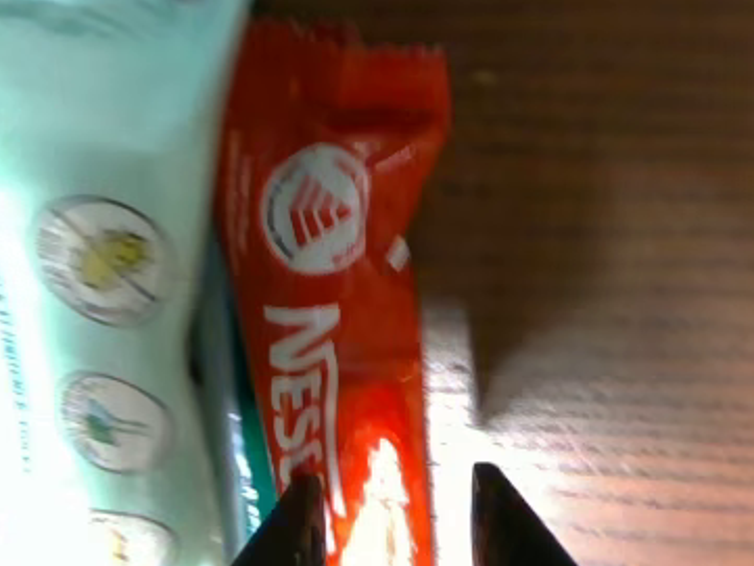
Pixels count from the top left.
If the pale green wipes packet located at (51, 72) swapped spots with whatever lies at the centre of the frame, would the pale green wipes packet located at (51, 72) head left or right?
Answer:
Right.
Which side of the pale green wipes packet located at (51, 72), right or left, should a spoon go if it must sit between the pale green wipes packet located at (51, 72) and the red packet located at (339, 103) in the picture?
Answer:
Right.
